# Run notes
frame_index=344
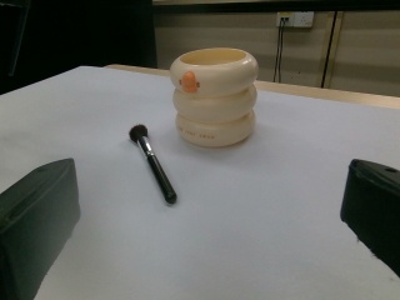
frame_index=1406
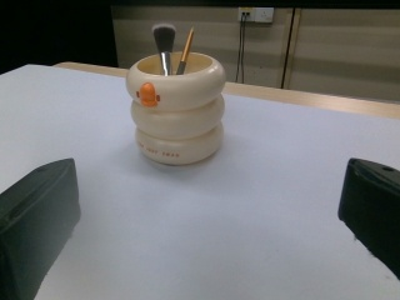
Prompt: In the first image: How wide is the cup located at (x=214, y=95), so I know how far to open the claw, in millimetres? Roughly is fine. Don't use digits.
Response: ninety-six millimetres

